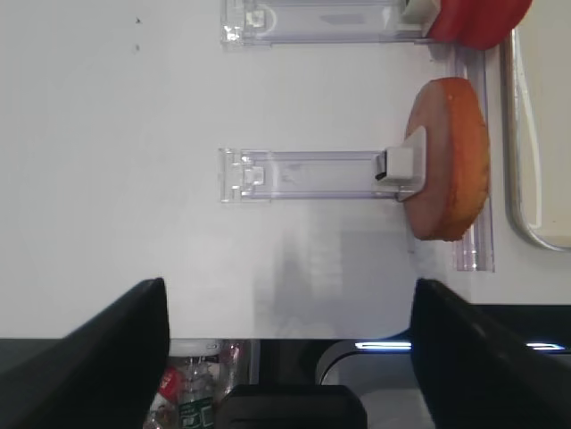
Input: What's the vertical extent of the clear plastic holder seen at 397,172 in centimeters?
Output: Approx. 5.4 cm
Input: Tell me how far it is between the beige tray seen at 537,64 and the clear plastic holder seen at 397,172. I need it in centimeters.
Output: Approx. 14.8 cm
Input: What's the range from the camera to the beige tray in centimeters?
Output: Approx. 31.9 cm
